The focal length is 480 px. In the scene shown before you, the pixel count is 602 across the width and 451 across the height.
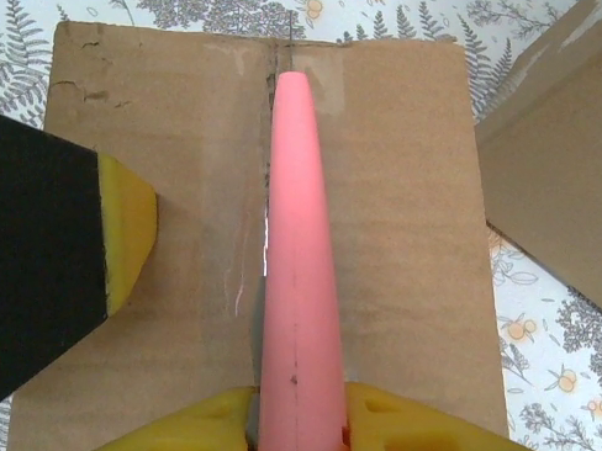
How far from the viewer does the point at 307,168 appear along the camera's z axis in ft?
0.32

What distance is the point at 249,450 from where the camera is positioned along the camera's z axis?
0.233ft

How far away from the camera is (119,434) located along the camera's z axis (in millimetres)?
122

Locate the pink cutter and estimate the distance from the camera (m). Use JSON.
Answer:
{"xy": [292, 242], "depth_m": 0.087}

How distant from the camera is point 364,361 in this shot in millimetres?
138

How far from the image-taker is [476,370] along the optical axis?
0.476 feet

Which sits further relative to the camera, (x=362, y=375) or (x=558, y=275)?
(x=558, y=275)

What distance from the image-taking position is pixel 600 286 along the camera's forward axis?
0.31 meters

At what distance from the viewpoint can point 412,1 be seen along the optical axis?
368 mm

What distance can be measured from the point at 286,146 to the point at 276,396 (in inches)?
2.07

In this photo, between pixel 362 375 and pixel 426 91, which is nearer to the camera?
pixel 362 375

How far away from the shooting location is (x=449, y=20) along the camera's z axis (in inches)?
14.59

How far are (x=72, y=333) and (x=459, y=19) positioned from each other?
372mm

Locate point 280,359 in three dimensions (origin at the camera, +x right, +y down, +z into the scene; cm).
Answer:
(-0.3, 2.1, 7.5)

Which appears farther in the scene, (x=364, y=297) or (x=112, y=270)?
(x=364, y=297)

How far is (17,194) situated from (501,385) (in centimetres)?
13.8

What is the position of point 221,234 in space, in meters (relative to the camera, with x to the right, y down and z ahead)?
(-0.023, 0.003, 0.138)
